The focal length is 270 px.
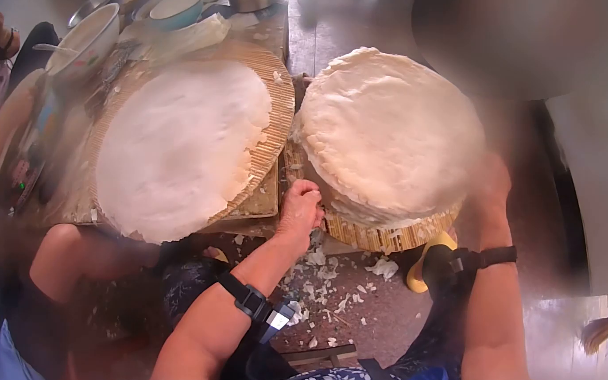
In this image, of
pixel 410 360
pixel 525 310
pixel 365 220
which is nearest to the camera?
pixel 410 360

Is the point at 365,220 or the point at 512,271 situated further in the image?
the point at 365,220

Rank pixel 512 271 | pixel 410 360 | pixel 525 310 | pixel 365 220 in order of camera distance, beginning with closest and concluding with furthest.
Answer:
pixel 512 271, pixel 410 360, pixel 365 220, pixel 525 310

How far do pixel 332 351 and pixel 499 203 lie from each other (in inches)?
24.56

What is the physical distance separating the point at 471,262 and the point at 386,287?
1.569 ft

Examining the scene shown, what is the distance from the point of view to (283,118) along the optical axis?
42.3 centimetres

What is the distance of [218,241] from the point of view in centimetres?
81.1

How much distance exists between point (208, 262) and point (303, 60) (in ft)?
2.910

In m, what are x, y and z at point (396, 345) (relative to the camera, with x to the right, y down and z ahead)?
(0.273, 0.481, 0.699)

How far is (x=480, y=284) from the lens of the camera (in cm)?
31.0

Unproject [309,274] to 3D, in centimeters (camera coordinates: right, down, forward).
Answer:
(1.2, 25.7, 80.0)

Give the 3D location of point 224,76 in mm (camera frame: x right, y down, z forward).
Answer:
(-153, -210, 460)

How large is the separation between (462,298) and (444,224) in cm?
24.3

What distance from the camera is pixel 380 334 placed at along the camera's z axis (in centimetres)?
71.9

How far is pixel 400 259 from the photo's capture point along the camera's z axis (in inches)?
31.61

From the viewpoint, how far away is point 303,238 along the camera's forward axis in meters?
0.380

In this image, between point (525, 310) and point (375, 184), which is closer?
point (375, 184)

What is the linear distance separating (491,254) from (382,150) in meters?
0.259

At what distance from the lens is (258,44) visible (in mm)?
495

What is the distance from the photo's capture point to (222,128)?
1.357ft

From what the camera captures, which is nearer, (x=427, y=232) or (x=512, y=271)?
(x=512, y=271)

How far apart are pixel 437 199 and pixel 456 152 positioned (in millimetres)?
114

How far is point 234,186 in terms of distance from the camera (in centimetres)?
38.4
